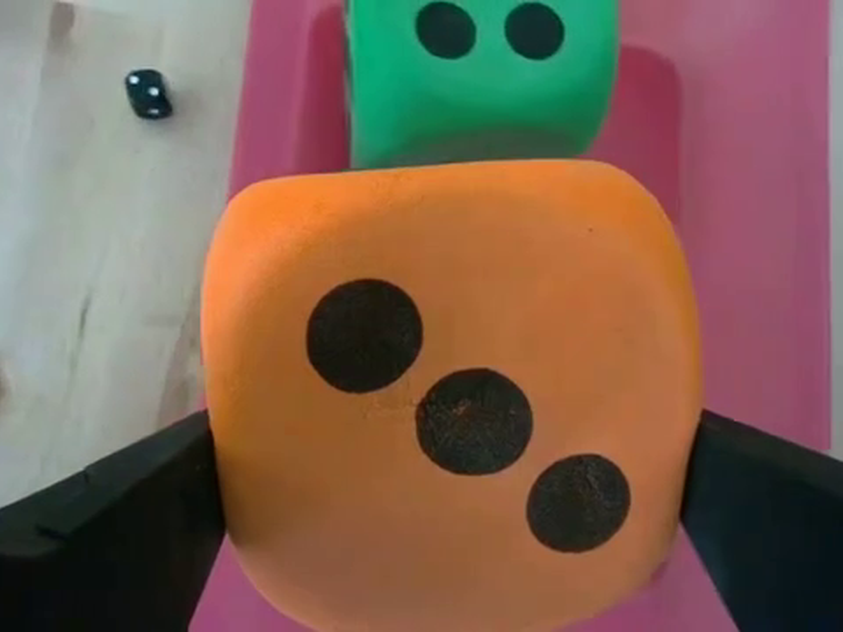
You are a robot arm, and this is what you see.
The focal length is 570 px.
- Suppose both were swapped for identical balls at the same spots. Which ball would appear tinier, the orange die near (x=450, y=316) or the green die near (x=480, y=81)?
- The green die.
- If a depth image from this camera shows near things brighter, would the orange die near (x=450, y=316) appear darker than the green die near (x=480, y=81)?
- No.
